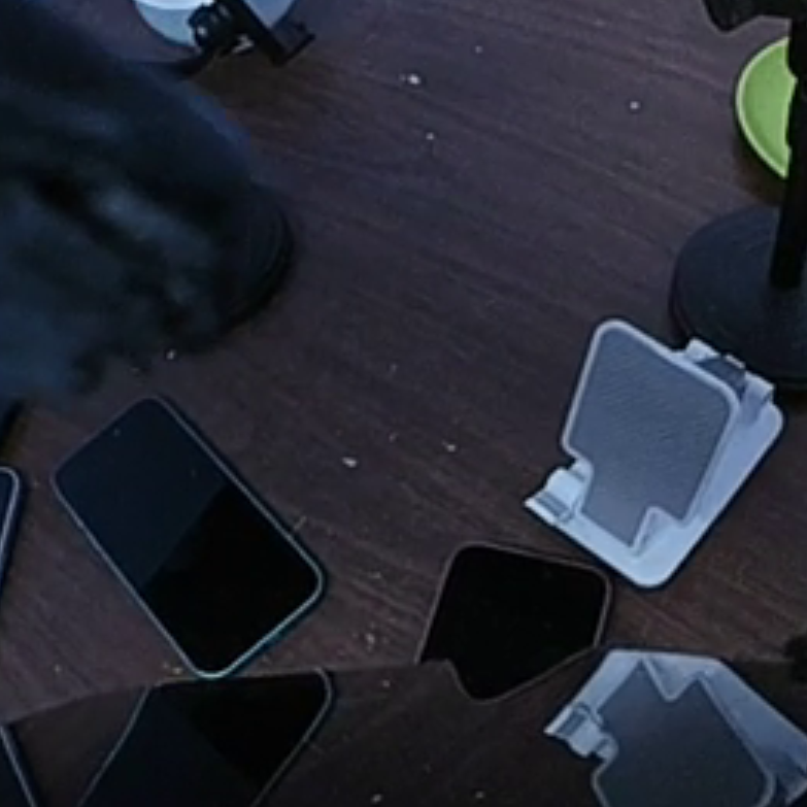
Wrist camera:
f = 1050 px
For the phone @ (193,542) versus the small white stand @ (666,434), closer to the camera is the small white stand.
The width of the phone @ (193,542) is 71 millimeters.
